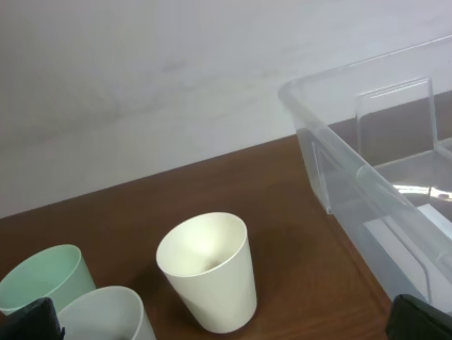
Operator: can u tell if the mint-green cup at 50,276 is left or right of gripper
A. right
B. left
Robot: B
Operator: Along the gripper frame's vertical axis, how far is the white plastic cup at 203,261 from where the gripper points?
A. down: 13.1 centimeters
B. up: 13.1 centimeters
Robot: A
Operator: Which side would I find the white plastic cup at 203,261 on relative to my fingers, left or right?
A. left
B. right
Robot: A
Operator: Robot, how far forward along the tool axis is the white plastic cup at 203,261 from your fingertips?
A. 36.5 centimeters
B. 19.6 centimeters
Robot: B
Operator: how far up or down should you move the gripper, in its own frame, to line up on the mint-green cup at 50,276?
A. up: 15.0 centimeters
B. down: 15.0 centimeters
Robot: B
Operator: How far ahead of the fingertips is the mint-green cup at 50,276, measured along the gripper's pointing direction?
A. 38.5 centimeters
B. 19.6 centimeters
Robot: B
